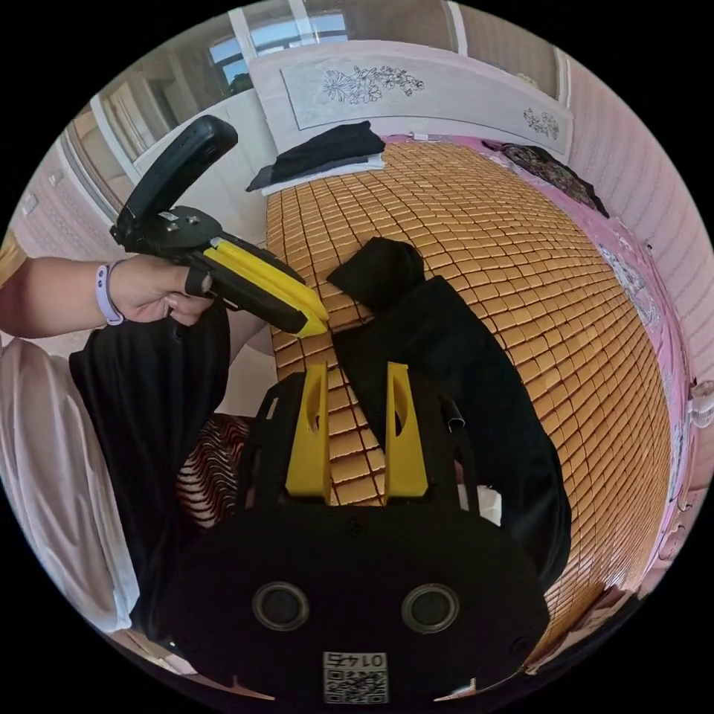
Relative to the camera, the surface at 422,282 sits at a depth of 217 millimeters.
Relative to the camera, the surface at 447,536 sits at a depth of 40 millimeters.
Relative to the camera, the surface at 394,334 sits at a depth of 205 millimeters.
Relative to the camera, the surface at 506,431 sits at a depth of 155 millimeters.
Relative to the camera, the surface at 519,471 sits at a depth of 141 millimeters.
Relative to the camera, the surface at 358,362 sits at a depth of 201 millimeters.
